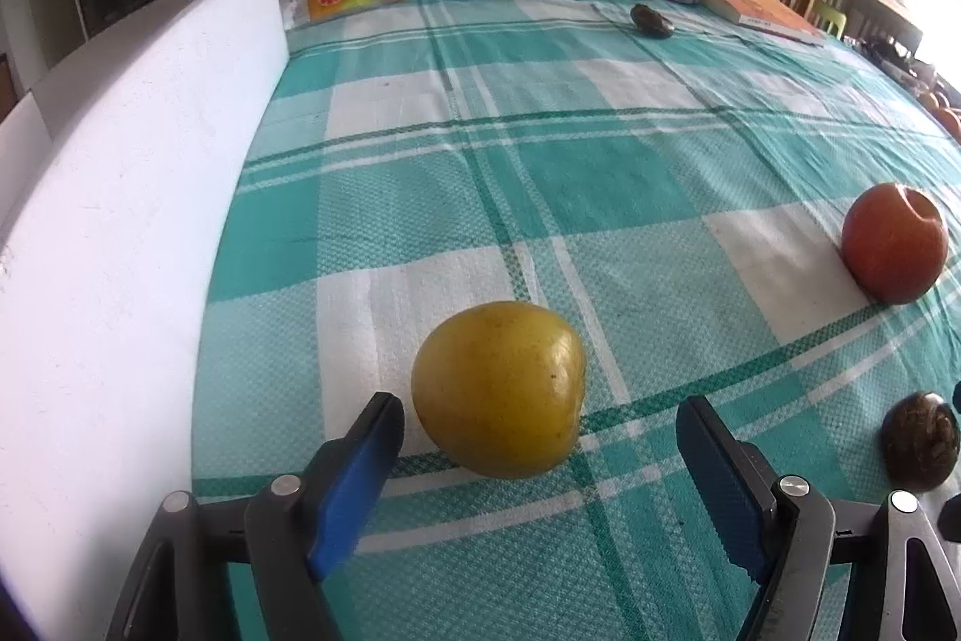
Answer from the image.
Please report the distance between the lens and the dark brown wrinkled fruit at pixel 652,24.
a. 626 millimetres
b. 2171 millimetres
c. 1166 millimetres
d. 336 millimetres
d. 336 millimetres
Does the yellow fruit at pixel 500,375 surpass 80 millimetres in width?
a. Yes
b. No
b. No
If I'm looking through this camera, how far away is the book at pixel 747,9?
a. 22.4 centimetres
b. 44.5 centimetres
b. 44.5 centimetres
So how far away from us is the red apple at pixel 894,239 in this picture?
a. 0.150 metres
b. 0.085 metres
a. 0.150 metres
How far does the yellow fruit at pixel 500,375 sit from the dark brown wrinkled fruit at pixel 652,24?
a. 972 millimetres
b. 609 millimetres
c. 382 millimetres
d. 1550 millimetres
c. 382 millimetres
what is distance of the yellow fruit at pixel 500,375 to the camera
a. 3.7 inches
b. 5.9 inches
a. 3.7 inches
